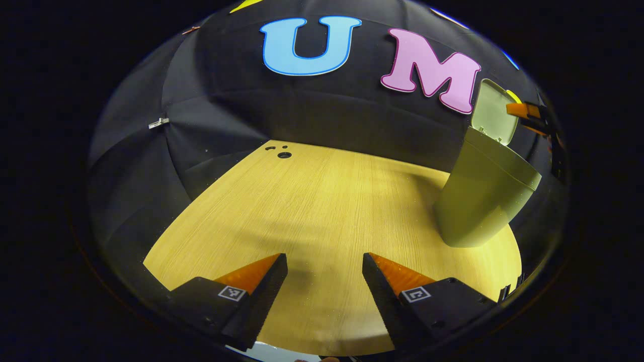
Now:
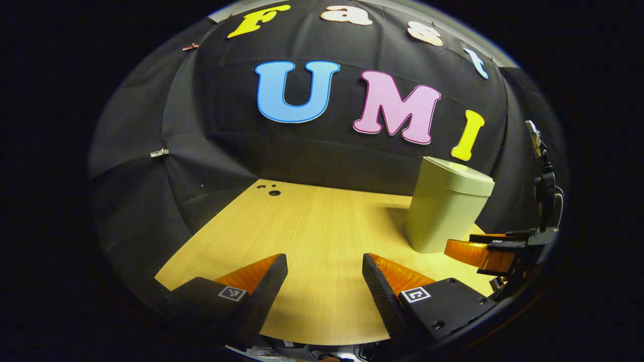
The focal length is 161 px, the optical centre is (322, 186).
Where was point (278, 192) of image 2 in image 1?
[289, 154]
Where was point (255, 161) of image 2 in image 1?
[264, 120]
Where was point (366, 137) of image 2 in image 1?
[396, 94]
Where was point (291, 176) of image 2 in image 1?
[305, 137]
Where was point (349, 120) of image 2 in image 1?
[376, 74]
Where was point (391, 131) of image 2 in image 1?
[427, 93]
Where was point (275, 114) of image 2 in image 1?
[284, 68]
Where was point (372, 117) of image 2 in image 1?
[404, 74]
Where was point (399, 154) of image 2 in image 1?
[435, 120]
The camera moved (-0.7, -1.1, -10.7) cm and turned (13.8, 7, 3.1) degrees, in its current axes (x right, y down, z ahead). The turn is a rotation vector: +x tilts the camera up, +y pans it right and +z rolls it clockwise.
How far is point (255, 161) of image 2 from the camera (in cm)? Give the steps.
Same point in image 1: (264, 120)
Lens distortion: too large to triangulate
Estimated depth ≈ 72.4 cm
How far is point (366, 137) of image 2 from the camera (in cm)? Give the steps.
Same point in image 1: (396, 94)
Lens distortion: too large to triangulate
Estimated depth ≈ 60.7 cm
